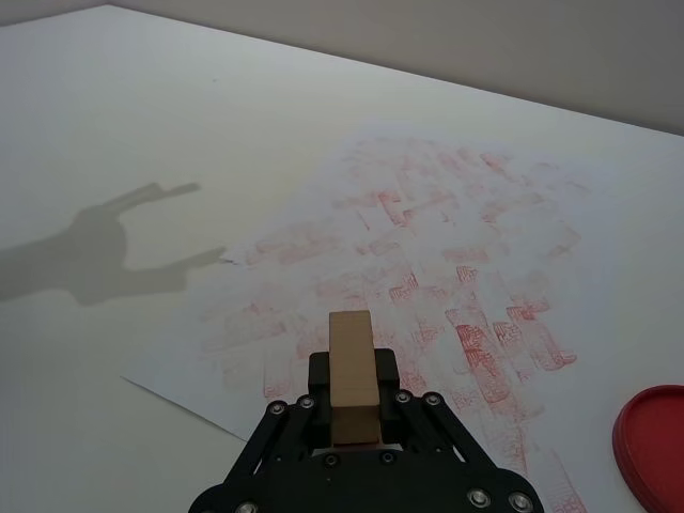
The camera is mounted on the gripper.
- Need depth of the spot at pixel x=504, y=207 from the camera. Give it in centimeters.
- About 27cm.
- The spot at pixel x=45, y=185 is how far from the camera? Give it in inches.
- About 12in.
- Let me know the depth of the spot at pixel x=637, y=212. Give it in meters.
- About 0.27m.
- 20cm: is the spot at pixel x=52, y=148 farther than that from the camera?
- Yes.
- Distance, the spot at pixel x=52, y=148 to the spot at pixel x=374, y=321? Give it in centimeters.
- About 30cm.
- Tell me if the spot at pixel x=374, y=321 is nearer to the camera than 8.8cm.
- No.
